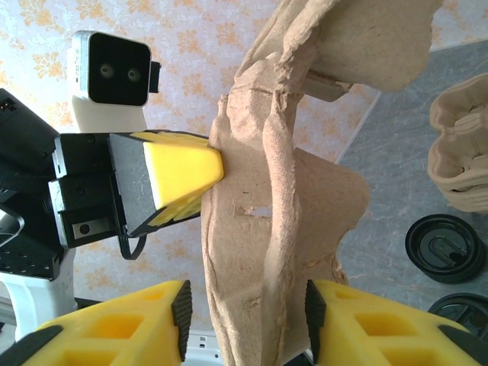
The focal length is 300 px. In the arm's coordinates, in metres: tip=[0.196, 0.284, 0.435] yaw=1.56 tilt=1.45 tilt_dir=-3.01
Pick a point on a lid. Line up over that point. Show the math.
Lid: pixel (443, 245)
Spot straight below the gripper: (258, 297)
Offset right in the image ≈ 0.000 m
Offset up in the image ≈ 0.230 m
Image right, in the arm's axes = (cos(yaw), sin(yaw)) = (cos(1.56), sin(1.56)) = (0.011, 1.000)
Image up, in the arm's axes = (-sin(yaw), cos(yaw)) = (-1.000, 0.011)
Move = offset right × image right + offset up × image up = 0.000 × (0.011, 1.000) + 0.230 × (-1.000, 0.011) = (-0.230, 0.003) m
Goal = tip + move = (0.196, 0.284) + (-0.230, 0.003) = (-0.034, 0.287) m
Length of the move = √((-0.230)² + 0.003²) = 0.230 m
Lined up already (within 0.02 m)? 0.230 ≥ 0.02, so no
